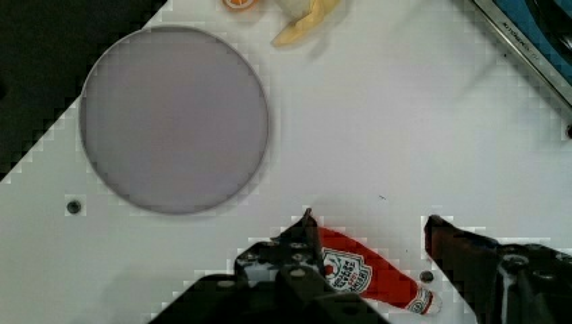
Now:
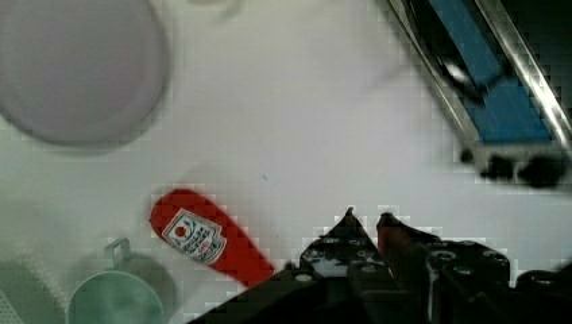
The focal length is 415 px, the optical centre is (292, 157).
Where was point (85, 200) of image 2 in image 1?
out of view
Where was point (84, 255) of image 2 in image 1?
out of view
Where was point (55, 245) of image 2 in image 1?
out of view
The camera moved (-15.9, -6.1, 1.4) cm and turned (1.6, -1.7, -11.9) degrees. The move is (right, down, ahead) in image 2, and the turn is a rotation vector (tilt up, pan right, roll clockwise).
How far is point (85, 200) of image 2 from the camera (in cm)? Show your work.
In image 1: out of view, so can't triangulate
Depth by eye ≈ 44.1 cm
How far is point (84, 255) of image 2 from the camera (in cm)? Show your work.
In image 1: out of view, so can't triangulate
Depth by eye ≈ 44.2 cm
